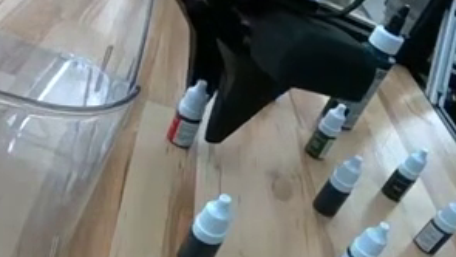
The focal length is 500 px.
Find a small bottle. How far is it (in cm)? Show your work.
Location: (330, 198)
Edges: (319, 213), (360, 156)
Span in the image = √((360 - 319)² + (213 - 156)²) = 70 px
Real span ≈ 5.0 cm
Depth = focal length × real span / span in the image = 500 × 5.0 / 70 = 35.7 cm
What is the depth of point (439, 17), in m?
0.69
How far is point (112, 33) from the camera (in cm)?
44.5
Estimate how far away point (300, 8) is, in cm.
28.4
